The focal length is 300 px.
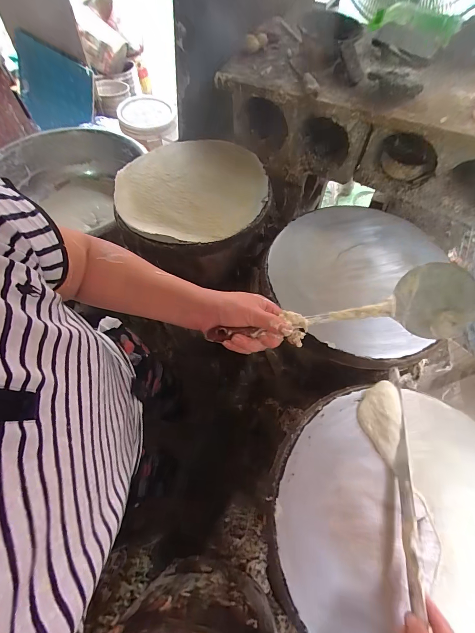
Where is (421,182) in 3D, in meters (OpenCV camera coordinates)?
(0.454, -0.330, 0.739)

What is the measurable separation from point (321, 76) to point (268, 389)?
1.086 m

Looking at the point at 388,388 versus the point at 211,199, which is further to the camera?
the point at 211,199

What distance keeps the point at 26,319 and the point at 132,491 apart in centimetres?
48.1

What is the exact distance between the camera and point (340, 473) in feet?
1.428

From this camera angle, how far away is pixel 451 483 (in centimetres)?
43.6

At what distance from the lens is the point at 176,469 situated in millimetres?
1141

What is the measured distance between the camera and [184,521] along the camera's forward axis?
1.103 meters

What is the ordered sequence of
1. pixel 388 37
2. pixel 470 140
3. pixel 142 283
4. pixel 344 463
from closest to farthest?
pixel 142 283 < pixel 344 463 < pixel 470 140 < pixel 388 37

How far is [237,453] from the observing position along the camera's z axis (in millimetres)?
1188

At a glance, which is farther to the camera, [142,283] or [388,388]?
[388,388]

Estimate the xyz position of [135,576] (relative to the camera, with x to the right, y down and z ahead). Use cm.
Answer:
(-26.1, 66.7, 77.0)

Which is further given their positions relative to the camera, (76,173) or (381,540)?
(76,173)

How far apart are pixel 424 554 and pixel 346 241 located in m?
0.529

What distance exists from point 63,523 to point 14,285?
7.48 inches

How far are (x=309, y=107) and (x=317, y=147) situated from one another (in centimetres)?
18.7

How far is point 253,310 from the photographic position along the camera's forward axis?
1.206 feet

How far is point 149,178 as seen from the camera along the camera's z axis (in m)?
0.745

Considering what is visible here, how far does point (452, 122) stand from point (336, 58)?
27.5 centimetres

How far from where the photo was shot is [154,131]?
120.6 cm

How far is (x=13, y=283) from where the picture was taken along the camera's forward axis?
237mm

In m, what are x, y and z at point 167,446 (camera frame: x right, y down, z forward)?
(-0.270, 0.503, 1.160)

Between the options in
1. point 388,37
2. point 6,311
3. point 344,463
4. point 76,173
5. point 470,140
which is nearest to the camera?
point 6,311
